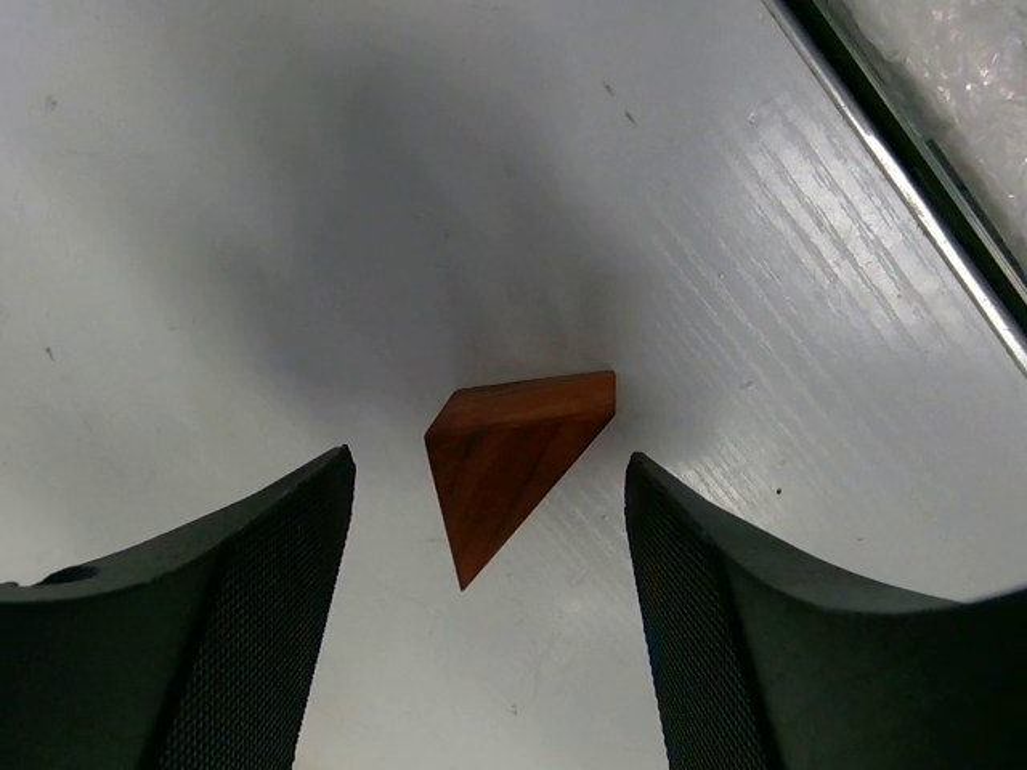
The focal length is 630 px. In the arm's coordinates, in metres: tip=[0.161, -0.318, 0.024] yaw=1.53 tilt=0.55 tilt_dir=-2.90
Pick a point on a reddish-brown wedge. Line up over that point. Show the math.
Reddish-brown wedge: pixel (517, 457)
Going straight down, the gripper lands at: (486, 463)
Error right in the image ≈ 0.010 m
Error up in the image ≈ 0.007 m
Image right, in the arm's axes = (cos(yaw), sin(yaw)) = (cos(1.53), sin(1.53)) = (0.041, 0.999)
Image up, in the arm's axes = (-sin(yaw), cos(yaw)) = (-0.999, 0.041)
Move = error right × image right + error up × image up = 0.010 × (0.041, 0.999) + 0.007 × (-0.999, 0.041) = (-0.007, 0.010) m
Target = tip + move = (0.161, -0.318) + (-0.007, 0.010) = (0.154, -0.308) m
Length of the move = √((-0.007)² + 0.010²) = 0.012 m
Lined up to begin with (within 0.02 m)? 0.012 < 0.02, so yes
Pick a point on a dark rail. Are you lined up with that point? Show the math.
Dark rail: pixel (907, 145)
Going straight down, the gripper lands at: (486, 463)
Error right in the image ≈ 0.086 m
Error up in the image ≈ 0.072 m
Image right, in the arm's axes = (cos(yaw), sin(yaw)) = (cos(1.53), sin(1.53)) = (0.041, 0.999)
Image up, in the arm's axes = (-sin(yaw), cos(yaw)) = (-0.999, 0.041)
Move = error right × image right + error up × image up = 0.086 × (0.041, 0.999) + 0.072 × (-0.999, 0.041) = (-0.068, 0.089) m
Target = tip + move = (0.161, -0.318) + (-0.068, 0.089) = (0.093, -0.229) m
Length of the move = √((-0.068)² + 0.089²) = 0.112 m
Lined up (within 0.02 m)? 0.112 ≥ 0.02, so no
